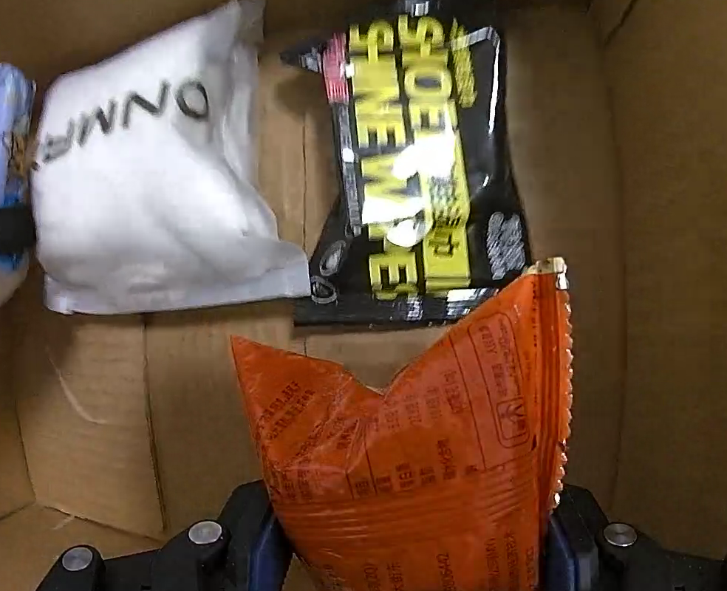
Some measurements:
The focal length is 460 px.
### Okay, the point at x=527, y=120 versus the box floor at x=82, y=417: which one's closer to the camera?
I'd say the point at x=527, y=120.

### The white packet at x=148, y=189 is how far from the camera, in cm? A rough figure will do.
The depth is 13 centimetres.

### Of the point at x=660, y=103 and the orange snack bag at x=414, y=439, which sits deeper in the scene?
the point at x=660, y=103

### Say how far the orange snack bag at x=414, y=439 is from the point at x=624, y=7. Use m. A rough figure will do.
Approximately 0.15 metres.

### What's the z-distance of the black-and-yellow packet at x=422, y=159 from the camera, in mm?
It's 134 millimetres away.

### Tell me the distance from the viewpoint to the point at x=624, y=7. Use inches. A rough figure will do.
5 inches or so.

